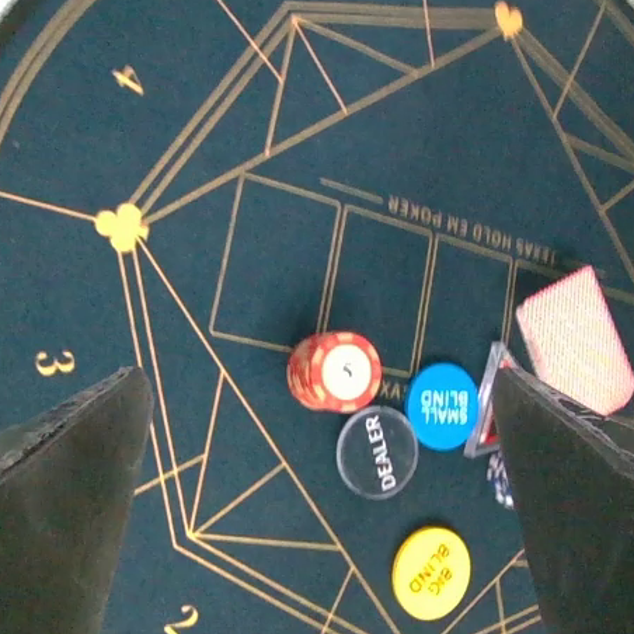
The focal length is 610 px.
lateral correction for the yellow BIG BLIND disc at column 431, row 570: Right.
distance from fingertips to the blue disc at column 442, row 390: 23 cm.
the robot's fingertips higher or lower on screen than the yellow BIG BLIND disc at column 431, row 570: Higher.
